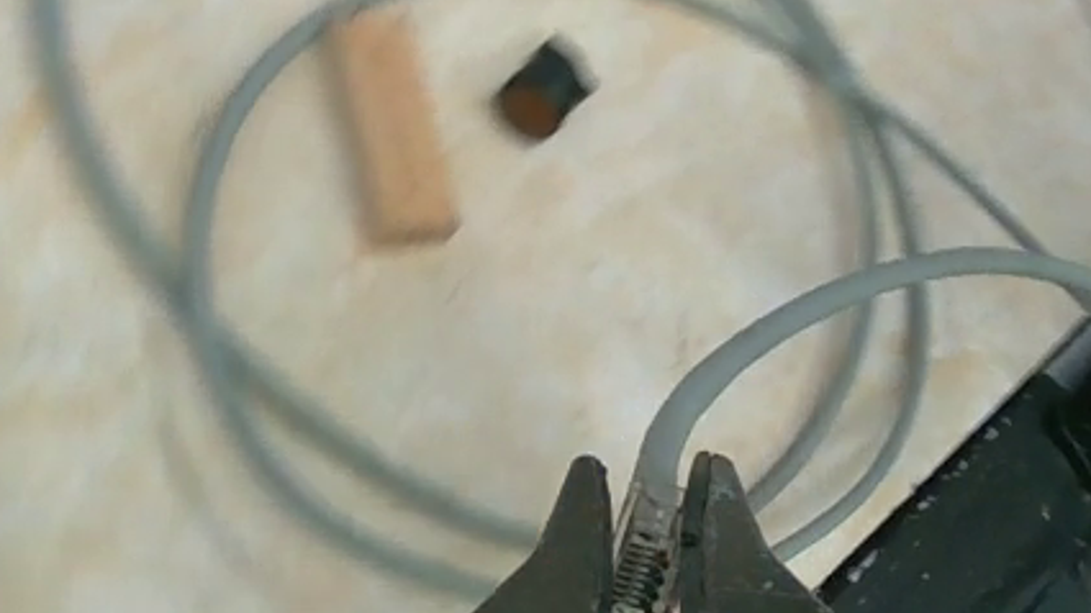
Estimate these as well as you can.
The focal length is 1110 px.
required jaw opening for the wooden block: 2.6 cm
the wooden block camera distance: 34.0 cm
